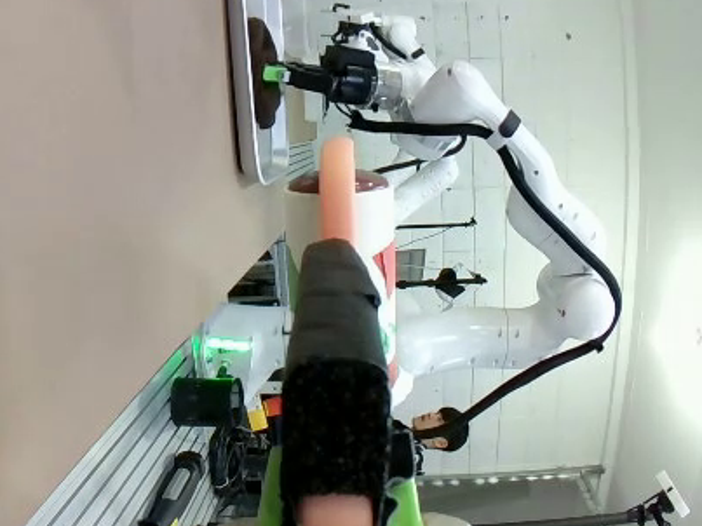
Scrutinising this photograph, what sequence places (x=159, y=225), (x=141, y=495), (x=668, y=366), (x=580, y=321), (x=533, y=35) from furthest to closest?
(x=533, y=35)
(x=668, y=366)
(x=580, y=321)
(x=141, y=495)
(x=159, y=225)

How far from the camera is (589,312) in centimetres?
93.6

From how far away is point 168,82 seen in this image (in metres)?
0.567

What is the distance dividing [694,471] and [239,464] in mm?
2686

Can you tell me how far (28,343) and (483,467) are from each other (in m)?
4.493

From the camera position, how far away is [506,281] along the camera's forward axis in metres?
4.108

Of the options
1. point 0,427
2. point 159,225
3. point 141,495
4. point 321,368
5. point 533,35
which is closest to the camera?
point 321,368

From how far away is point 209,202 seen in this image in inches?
27.69

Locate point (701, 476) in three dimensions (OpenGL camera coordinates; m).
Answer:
(1.796, -1.054, -2.743)

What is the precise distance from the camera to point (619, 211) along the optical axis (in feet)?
12.731

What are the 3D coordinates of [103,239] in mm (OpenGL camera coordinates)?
(-176, 17, -427)

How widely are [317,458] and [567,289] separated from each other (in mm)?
920

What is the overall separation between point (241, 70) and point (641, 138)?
339.7cm

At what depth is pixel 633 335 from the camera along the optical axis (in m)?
3.798

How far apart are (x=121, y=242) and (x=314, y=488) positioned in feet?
1.311

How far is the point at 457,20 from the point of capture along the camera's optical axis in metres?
3.846

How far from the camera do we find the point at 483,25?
382.6 cm

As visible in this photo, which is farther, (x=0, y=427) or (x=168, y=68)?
(x=168, y=68)

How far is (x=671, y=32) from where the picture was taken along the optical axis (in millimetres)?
2974

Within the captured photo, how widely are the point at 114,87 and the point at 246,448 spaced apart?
864 mm

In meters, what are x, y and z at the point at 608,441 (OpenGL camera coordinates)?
(1.846, -1.242, -4.115)

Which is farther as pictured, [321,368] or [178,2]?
[178,2]
